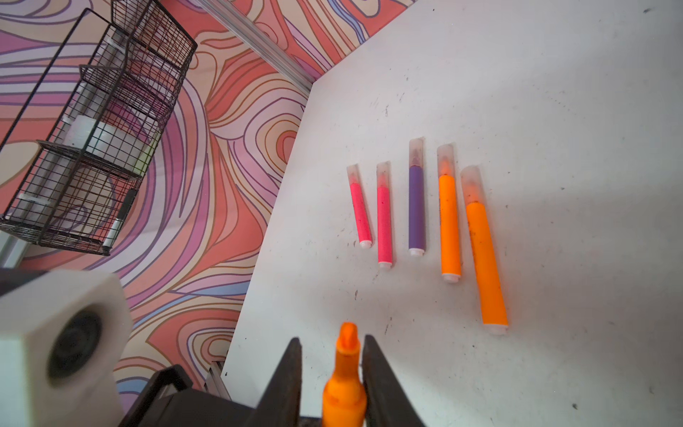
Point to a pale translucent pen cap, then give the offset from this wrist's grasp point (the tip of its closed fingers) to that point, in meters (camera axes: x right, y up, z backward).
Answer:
(416, 151), offset (0.108, 0.119, -0.192)

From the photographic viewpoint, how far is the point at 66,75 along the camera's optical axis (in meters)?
0.414

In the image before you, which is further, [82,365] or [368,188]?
[368,188]

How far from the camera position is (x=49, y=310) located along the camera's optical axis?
0.065 meters

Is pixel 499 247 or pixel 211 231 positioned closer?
pixel 499 247

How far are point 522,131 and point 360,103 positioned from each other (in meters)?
0.280

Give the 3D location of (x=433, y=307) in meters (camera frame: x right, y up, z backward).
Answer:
(0.098, -0.082, -0.221)

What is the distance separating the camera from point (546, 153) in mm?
194

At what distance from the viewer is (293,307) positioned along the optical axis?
15.13 inches

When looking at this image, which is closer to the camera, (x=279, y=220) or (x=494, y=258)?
(x=494, y=258)

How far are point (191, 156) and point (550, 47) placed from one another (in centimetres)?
60.1

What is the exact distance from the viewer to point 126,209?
14.62 inches

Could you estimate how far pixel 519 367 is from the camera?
0.539 ft

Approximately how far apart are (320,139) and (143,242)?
1.351 feet

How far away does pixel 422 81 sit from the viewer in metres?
0.333

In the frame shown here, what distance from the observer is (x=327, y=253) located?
36.4 cm

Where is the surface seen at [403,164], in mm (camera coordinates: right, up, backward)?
(98, 58, -307)

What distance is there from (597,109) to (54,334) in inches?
12.43
